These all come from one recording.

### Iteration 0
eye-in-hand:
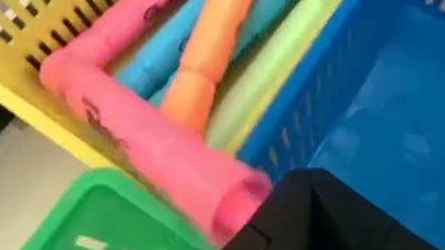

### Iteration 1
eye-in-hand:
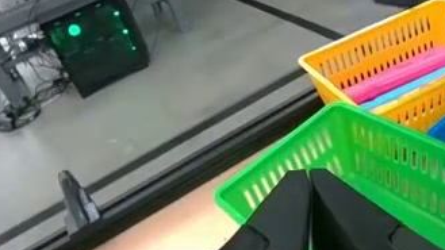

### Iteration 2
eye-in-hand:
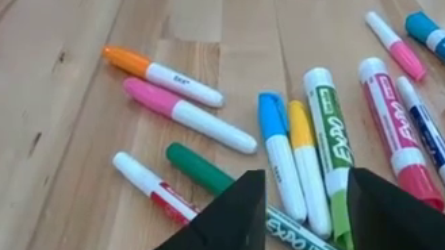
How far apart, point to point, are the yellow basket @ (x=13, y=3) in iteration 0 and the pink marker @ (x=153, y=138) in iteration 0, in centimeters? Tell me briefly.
About 8.4 centimeters, straight-line.
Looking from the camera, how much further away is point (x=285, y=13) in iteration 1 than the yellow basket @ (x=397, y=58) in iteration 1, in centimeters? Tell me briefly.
The gap is 239.5 centimeters.
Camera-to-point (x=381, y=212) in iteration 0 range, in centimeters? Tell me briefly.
It's roughly 7.8 centimeters from the lens.
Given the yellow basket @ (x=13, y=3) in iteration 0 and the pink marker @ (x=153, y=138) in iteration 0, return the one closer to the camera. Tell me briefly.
The pink marker, it seems.
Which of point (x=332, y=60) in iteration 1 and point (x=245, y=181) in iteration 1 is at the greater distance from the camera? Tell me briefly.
Looks like point (x=332, y=60) in iteration 1.
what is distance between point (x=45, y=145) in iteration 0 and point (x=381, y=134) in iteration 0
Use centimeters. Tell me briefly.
They're about 13.9 centimeters apart.
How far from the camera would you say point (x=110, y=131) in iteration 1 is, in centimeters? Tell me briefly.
Close to 229.4 centimeters.
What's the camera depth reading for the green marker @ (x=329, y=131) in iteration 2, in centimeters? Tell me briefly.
Roughly 22.6 centimeters.
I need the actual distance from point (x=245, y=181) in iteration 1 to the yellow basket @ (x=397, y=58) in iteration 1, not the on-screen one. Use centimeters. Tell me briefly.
That's roughly 20.1 centimeters.
